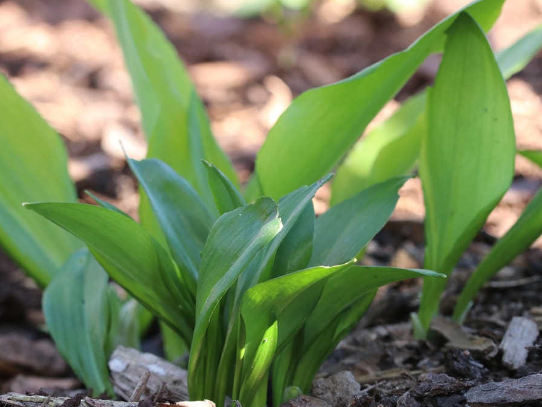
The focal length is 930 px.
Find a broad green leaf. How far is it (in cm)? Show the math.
Position in the image: (462, 154)
Opposite edges: (420, 334), (478, 27)
Size in pixels = sqrt((478 - 420)^2 + (334 - 27)^2) = 312 px
Physical size ≈ 14.5 cm
Distance = focal length * physical size / size in pixels = 930 * 14.5 / 312 = 43.2 cm
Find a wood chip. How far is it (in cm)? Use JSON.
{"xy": [512, 392], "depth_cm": 39.2}
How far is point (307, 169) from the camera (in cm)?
45.1
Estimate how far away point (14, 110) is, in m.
0.51
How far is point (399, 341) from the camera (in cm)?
48.5
